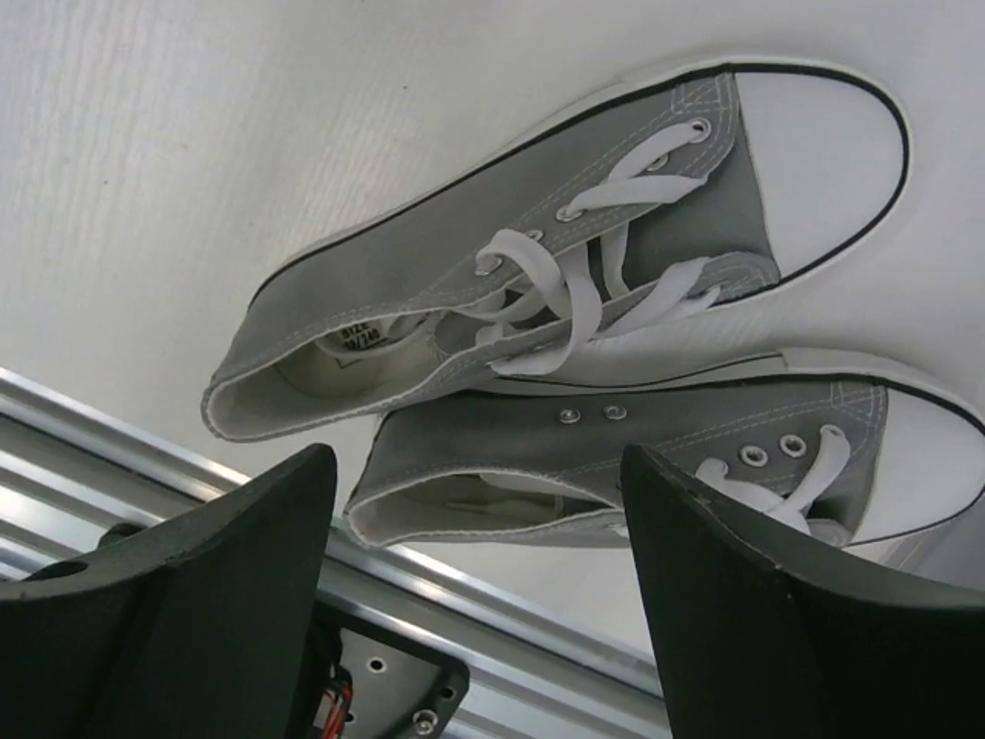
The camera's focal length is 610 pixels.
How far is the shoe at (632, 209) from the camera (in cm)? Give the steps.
Actual size ≈ 24.4 cm
Edges: (224, 360), (900, 111)
Size in pixels = sqrt((900 - 224)^2 + (360 - 111)^2) = 720 px
Depth = focal length * actual size / size in pixels = 610 * 24.4 / 720 = 20.7 cm
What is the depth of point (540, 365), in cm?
18.0
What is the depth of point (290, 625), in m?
0.111
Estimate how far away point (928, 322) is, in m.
0.253
